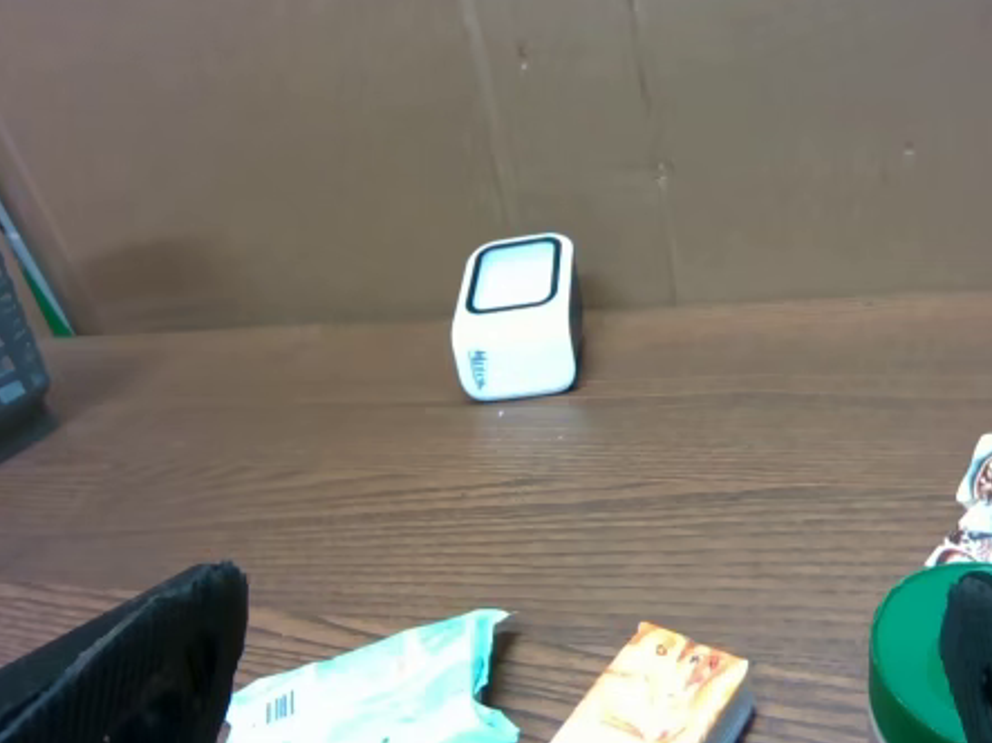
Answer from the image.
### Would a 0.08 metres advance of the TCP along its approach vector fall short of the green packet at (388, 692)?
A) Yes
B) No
A

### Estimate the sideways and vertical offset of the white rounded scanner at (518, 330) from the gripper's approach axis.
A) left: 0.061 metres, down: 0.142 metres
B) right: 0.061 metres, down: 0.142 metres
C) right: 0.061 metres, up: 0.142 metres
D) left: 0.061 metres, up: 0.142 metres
A

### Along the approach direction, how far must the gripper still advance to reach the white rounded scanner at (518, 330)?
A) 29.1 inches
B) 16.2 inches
B

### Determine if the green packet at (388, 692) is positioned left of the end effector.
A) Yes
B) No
A

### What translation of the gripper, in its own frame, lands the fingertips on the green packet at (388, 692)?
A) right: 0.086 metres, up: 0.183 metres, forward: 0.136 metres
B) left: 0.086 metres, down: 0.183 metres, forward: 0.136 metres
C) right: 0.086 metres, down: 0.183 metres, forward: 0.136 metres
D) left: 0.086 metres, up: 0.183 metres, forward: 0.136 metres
B

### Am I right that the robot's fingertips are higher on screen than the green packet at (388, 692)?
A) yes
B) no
A

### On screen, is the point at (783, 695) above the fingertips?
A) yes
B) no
B

